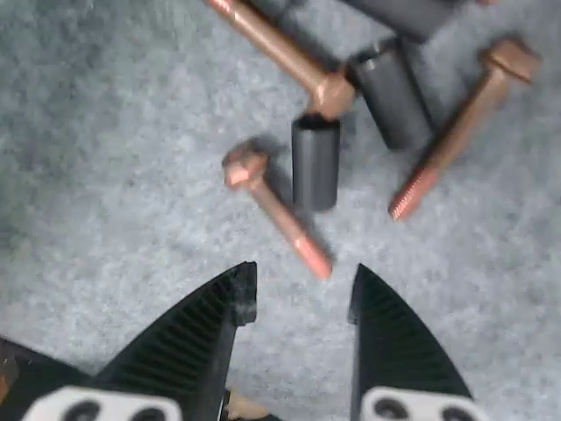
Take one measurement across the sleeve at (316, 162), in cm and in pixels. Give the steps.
Actual size ≈ 1.7 cm
Endpoints: (292, 162), (338, 162)
Size in the image = 338 − 292 = 46 px
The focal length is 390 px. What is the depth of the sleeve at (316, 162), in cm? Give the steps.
Depth = focal length × actual size ÷ size in the image = 390 × 1.7 ÷ 46 = 14.4 cm
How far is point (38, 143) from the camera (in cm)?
16.2
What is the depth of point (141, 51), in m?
0.141
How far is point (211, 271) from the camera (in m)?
0.198
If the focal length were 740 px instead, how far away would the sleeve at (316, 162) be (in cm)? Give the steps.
Depth = focal length × actual size ÷ size in the image = 740 × 1.7 ÷ 46 = 27.3 cm
